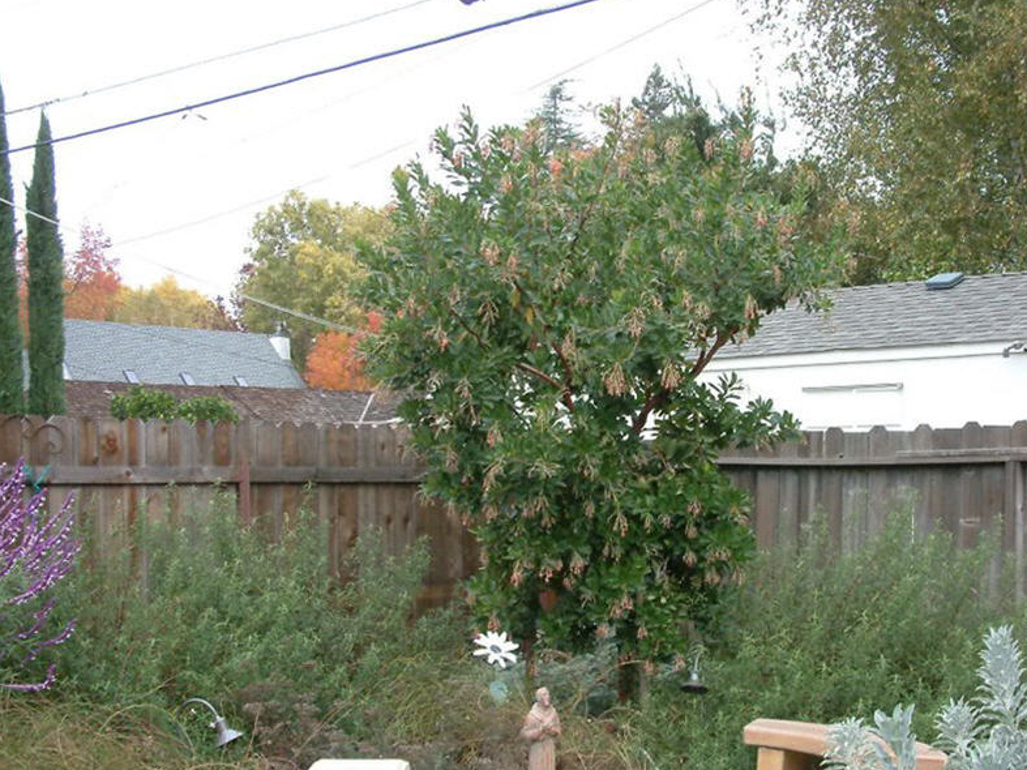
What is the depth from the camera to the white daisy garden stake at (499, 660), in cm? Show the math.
Opposite edges: (478, 633), (507, 699)
Real size parallel to the image plane: about 37.1 cm
Apparent size = sqrt((507 - 478)^2 + (699 - 633)^2) = 72 px
Focal length: about 1200 px
Depth = focal length * real size / apparent size = 1200 * 37.1 / 72 = 618.3 cm
